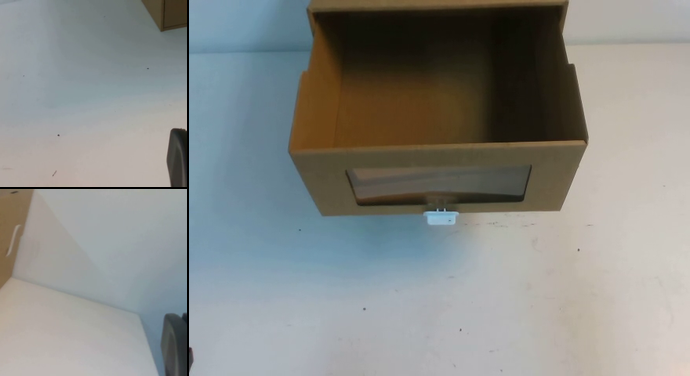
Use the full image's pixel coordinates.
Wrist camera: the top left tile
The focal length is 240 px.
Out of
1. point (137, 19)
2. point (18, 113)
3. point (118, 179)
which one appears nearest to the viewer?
point (118, 179)

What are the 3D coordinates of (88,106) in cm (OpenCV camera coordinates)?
(-0.6, 1.6, 28.7)

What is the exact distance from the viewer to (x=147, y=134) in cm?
24.3

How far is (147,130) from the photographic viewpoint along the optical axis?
24.7 centimetres

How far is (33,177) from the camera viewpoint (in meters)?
0.227

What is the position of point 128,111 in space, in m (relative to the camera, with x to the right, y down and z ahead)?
(0.040, 0.021, 0.271)

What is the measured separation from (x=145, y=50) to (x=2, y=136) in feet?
0.762

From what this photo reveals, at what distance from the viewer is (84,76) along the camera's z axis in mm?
333

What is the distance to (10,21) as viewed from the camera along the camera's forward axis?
520 mm

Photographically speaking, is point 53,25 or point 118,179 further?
point 53,25

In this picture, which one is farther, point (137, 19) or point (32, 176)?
point (137, 19)

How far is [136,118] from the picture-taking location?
261 millimetres

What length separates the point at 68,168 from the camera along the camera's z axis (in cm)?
22.8

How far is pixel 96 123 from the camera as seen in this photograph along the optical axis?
266 mm

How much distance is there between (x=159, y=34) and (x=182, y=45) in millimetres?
49

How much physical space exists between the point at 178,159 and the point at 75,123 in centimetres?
18.1

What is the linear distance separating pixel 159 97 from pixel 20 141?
16.7 cm
